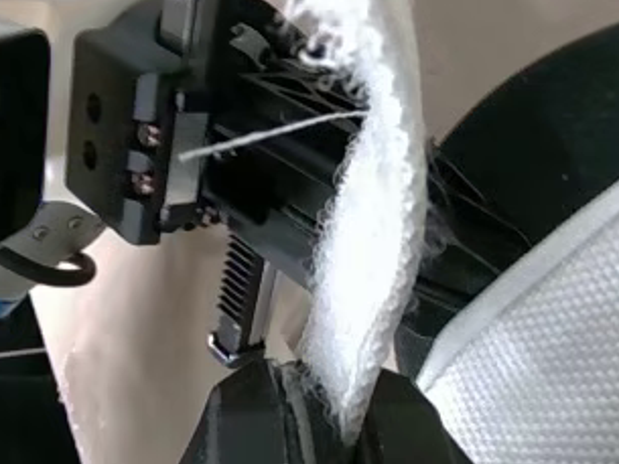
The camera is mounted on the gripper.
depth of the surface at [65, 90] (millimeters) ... 153
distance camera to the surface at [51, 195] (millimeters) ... 167
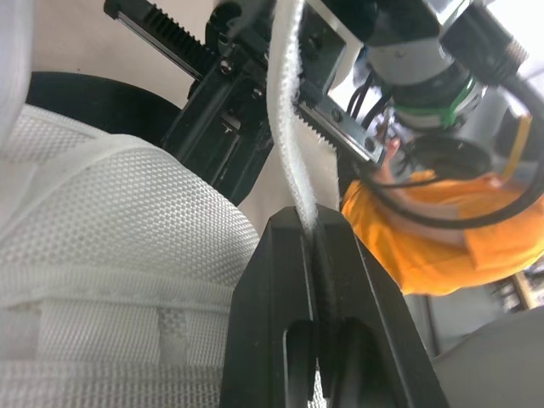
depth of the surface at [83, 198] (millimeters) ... 72
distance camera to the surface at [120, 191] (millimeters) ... 78
